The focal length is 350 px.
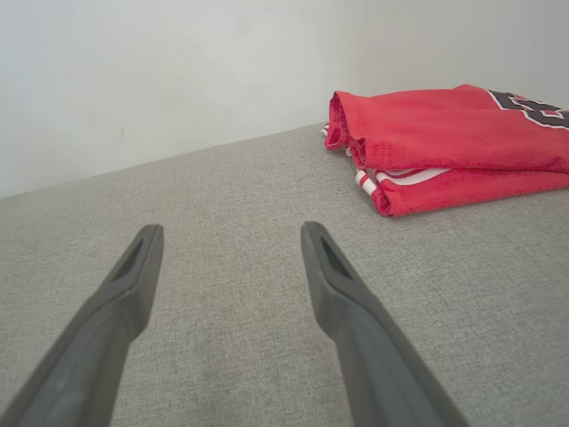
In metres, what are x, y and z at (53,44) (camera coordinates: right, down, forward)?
(-0.333, -0.248, 0.464)

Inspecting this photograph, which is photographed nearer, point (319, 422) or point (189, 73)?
point (319, 422)

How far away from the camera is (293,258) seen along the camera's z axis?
0.224 meters

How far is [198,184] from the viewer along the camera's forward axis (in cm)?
32.5

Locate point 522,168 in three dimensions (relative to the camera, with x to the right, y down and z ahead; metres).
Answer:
(0.171, -0.033, 0.265)

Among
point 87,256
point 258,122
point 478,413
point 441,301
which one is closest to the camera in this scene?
point 478,413

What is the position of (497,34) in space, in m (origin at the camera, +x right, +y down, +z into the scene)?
(0.347, -0.293, 0.598)

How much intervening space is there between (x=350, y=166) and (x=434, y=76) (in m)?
0.404

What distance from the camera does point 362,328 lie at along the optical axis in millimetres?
75

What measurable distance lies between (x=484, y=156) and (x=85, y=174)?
578mm

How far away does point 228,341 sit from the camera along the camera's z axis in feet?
0.590

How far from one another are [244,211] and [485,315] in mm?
171

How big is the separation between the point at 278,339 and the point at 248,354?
0.057 feet

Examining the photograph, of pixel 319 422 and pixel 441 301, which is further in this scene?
pixel 441 301

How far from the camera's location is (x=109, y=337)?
68 millimetres

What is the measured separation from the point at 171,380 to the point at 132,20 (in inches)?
19.84

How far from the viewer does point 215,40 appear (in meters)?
0.514

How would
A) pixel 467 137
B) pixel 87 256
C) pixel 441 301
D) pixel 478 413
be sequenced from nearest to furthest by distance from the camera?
pixel 478 413
pixel 441 301
pixel 87 256
pixel 467 137

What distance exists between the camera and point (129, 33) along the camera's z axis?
482mm

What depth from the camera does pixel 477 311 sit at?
0.608 feet

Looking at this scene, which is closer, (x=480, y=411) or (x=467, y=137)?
(x=480, y=411)

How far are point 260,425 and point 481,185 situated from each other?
0.707 ft

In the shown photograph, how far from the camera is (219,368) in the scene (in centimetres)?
16.8
